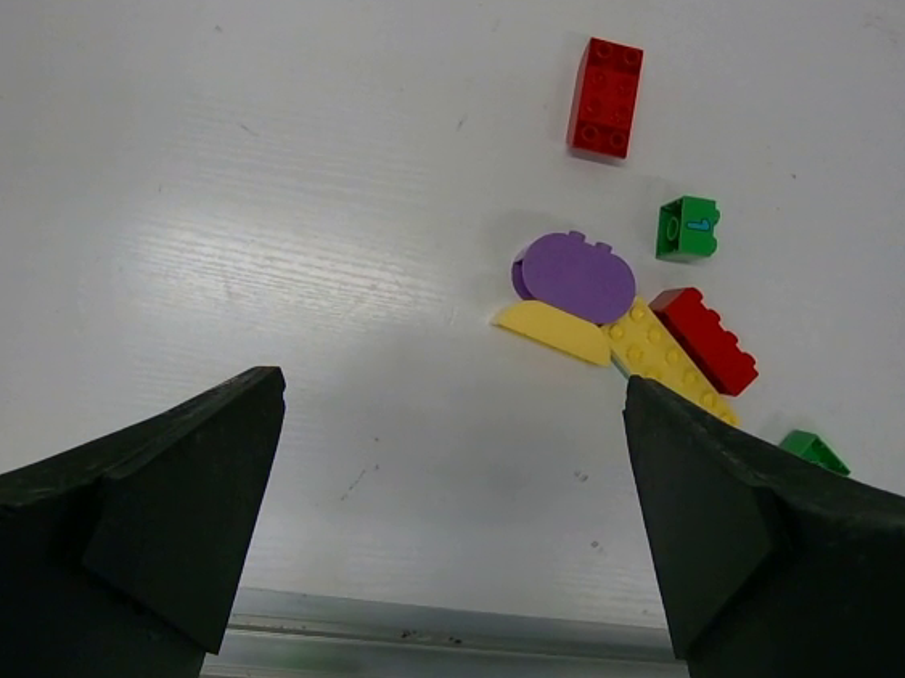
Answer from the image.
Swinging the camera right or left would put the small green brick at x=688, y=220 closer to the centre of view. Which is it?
right

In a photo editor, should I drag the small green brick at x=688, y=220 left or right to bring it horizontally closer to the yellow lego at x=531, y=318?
left

